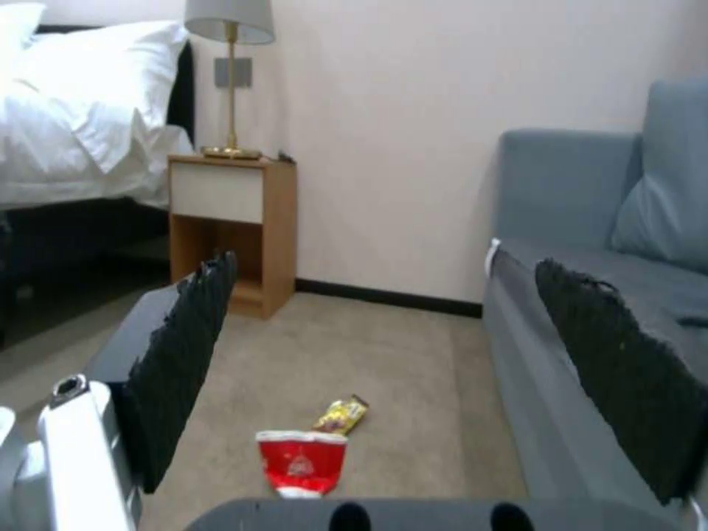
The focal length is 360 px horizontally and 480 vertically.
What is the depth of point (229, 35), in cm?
131.6
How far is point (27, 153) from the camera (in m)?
0.890
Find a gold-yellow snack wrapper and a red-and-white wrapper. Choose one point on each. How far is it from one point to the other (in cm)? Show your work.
Gold-yellow snack wrapper: at (343, 415), depth ≈ 85.5 cm
Red-and-white wrapper: at (303, 462), depth ≈ 67.5 cm
Gap in the image plane ≈ 7.0 cm
Depth gap = 85.5 - 67.5 = 18.0 cm
Straight-line distance = √(gap in the image plane² + depth gap²) = √(7.0² + 18.0²) = 19.3 cm
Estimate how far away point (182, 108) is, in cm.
160.0
